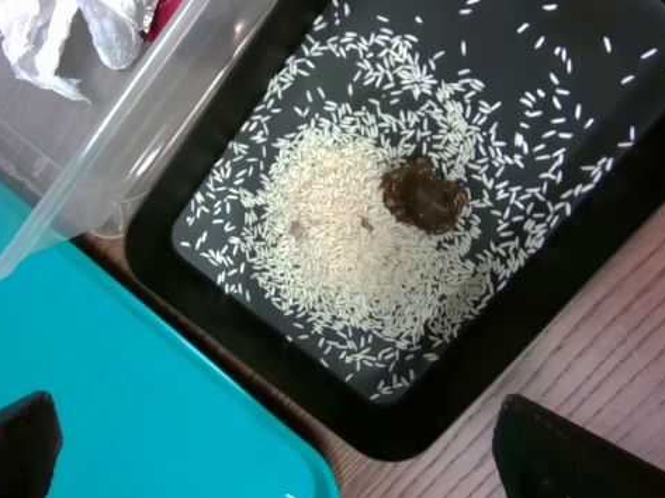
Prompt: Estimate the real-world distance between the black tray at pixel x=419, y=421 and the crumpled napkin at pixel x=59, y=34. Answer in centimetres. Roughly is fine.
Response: approx 28 cm

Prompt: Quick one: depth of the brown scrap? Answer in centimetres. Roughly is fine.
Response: Maybe 24 cm.

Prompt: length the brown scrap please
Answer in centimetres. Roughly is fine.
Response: I make the brown scrap about 4 cm.

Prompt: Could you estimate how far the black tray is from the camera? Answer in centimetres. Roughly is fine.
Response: 26 cm, roughly.

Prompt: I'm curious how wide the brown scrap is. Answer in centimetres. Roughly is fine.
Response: Close to 3 cm.

